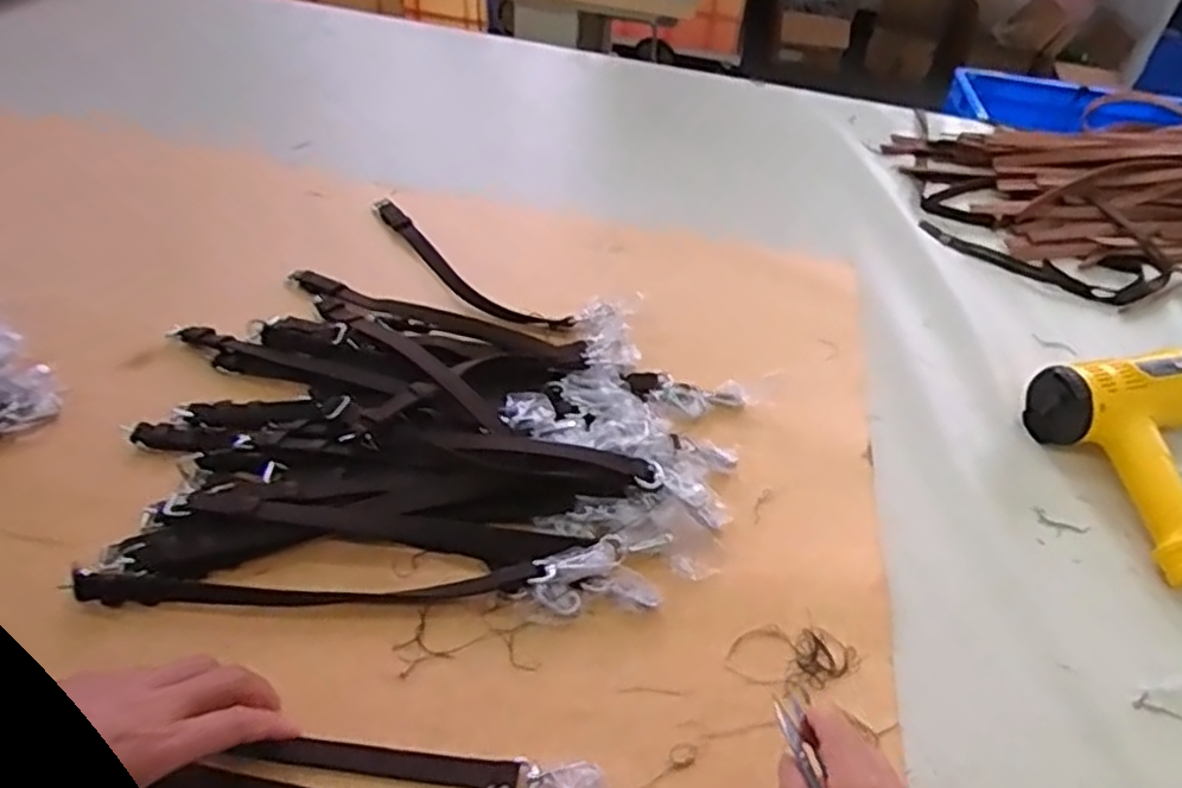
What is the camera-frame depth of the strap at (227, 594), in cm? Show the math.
Edge pixels: (71, 588), (551, 577)
Real size across the line of sight: about 31.3 cm
Size in the image = sqrt((551 - 71)^2 + (588 - 577)^2) = 480 px
Focal length: about 820 px
Depth = focal length * real size / size in the image = 820 * 31.3 / 480 = 53.5 cm
